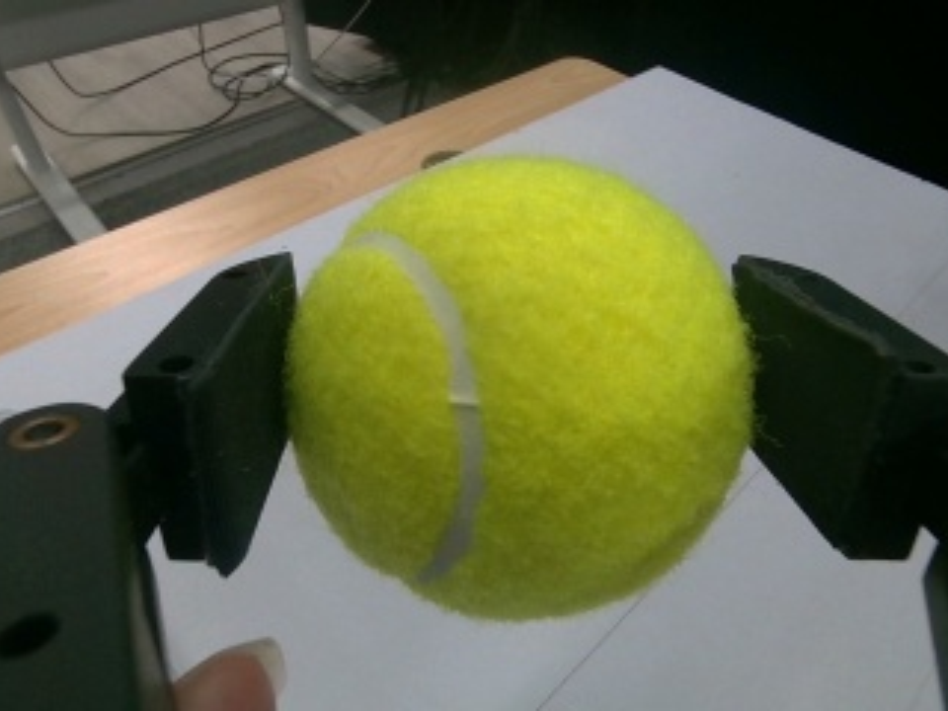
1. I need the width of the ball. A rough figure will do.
Around 7 centimeters
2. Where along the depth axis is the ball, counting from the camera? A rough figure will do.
Around 8 centimeters
